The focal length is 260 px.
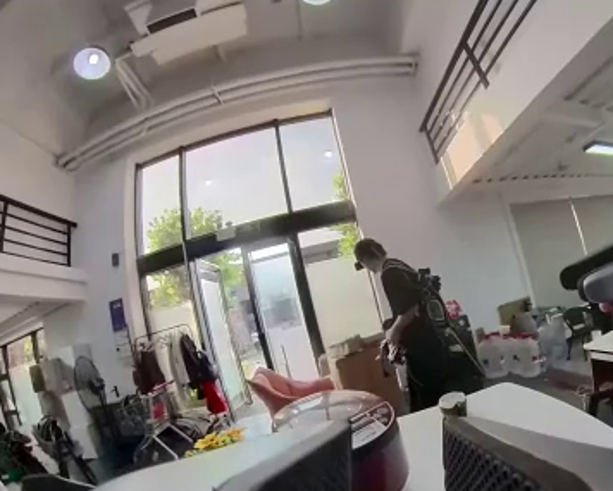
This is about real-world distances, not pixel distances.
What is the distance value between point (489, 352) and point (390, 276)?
1.953 meters

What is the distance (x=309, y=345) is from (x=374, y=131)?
3.433 meters

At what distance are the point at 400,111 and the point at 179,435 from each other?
5743mm

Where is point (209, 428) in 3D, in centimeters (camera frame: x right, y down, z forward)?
(-148.7, 236.1, 311.7)

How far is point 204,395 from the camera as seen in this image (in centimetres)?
321.6

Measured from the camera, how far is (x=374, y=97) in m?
4.180

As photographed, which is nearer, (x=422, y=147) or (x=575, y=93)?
(x=575, y=93)

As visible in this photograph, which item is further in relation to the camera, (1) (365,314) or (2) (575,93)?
(1) (365,314)

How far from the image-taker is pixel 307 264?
12.736 feet

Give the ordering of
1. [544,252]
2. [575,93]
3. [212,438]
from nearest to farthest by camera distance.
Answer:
[212,438] < [575,93] < [544,252]

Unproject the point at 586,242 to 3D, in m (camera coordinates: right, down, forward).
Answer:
(5.084, -0.337, 3.058)

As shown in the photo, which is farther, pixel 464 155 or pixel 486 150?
pixel 464 155

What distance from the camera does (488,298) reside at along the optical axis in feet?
10.101

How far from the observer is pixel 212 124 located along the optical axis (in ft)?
14.451

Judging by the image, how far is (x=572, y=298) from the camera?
9.213 ft

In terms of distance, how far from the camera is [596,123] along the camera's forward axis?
1469 mm

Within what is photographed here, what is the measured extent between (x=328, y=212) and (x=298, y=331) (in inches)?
70.37

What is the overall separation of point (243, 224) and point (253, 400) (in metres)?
2.851

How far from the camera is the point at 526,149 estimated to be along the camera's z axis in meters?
2.461

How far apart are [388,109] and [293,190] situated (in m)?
2.061

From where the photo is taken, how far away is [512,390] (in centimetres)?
64.4

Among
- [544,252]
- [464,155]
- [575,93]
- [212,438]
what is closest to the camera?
[212,438]

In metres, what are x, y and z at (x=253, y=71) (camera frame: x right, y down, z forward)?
(-0.948, -2.706, 3.988)
